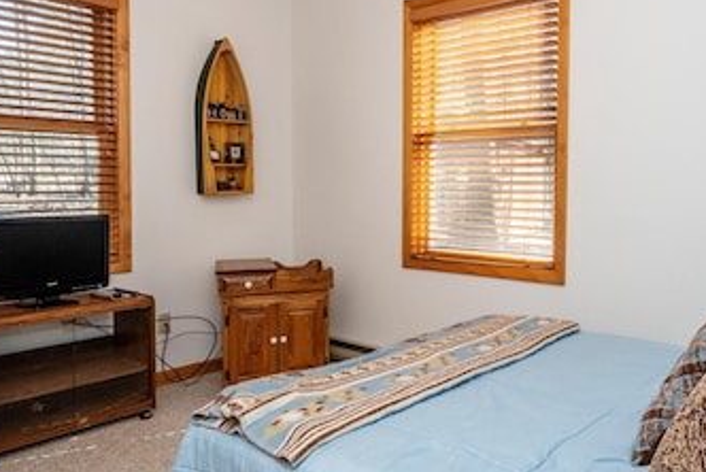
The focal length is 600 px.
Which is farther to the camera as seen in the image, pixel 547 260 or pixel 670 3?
pixel 547 260

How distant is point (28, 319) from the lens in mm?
3131

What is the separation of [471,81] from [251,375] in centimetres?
208

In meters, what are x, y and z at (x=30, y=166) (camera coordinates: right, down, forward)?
(-1.64, -0.39, 3.57)

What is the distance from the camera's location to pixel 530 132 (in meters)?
2.97

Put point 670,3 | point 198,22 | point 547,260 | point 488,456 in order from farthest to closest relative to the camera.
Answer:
point 198,22
point 547,260
point 670,3
point 488,456

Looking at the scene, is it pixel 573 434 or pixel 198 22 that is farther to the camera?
pixel 198 22

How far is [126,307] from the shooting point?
337cm

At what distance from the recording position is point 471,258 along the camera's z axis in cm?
332

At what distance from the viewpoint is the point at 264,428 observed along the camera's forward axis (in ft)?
5.19

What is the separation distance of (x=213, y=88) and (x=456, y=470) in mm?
3236

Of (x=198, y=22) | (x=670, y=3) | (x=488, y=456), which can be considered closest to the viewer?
(x=488, y=456)

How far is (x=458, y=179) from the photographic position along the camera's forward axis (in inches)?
133

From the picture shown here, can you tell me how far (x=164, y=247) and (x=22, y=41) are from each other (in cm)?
132

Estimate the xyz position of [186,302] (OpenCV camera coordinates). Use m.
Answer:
(-0.98, 0.39, 4.07)

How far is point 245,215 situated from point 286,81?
38.5 inches

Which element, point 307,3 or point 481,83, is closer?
point 481,83

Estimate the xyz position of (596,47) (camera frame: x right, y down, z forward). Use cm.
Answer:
(115, -89, 261)

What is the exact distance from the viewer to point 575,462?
1.33 metres

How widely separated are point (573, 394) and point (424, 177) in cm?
201

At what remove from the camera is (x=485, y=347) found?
2.14 metres

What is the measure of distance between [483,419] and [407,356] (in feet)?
1.69

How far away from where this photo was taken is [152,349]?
350 centimetres
